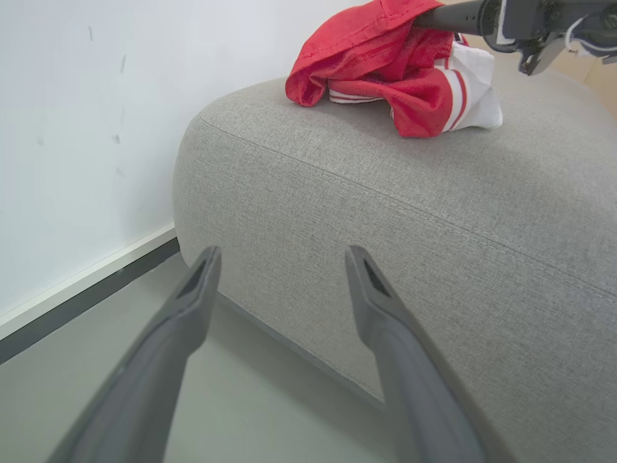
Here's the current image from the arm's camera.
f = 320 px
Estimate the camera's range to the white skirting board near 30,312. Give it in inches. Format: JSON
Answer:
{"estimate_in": 14.9}
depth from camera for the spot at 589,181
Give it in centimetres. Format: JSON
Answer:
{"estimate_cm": 28.5}
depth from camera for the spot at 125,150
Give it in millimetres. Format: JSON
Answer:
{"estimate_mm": 428}
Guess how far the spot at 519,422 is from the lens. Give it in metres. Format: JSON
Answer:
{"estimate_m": 0.256}
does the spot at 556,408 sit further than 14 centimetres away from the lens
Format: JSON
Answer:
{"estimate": true}
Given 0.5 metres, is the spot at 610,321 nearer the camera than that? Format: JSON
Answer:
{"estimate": true}
